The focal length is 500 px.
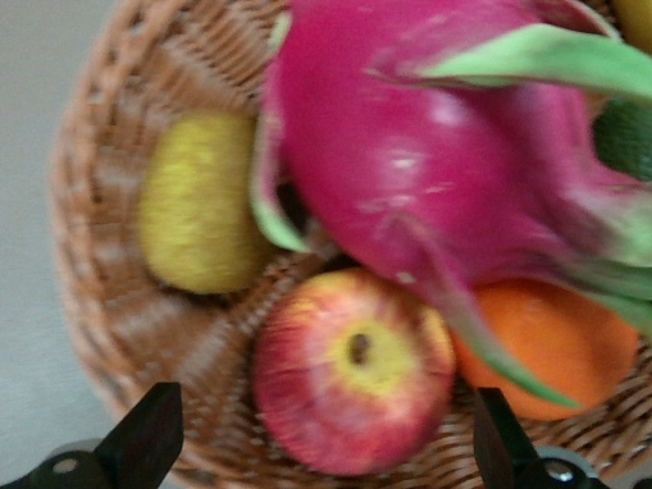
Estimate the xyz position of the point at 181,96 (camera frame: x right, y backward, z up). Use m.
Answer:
(-0.055, -0.191, 0.056)

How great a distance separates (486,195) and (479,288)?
50 mm

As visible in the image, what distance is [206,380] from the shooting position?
7.70 inches

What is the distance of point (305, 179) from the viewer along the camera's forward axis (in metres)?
0.150

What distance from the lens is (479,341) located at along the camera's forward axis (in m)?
0.128

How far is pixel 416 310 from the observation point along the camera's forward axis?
17.0 cm

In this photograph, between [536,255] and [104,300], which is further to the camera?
[104,300]

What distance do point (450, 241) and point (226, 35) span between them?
121 millimetres

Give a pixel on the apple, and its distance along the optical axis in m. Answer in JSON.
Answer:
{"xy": [351, 370], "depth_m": 0.160}

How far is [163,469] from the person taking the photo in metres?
0.142

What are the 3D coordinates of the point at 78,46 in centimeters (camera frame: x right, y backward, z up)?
(-11.4, -23.2, 9.1)

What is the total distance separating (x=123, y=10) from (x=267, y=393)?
0.137 meters

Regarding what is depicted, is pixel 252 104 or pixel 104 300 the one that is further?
pixel 252 104

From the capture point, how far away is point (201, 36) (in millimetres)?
184

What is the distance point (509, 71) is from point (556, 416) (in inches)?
4.89

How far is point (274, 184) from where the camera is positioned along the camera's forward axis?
153mm

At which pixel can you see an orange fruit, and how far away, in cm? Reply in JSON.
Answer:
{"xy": [547, 346], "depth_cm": 16.3}

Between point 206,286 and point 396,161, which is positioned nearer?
point 396,161

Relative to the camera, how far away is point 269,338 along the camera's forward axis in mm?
169
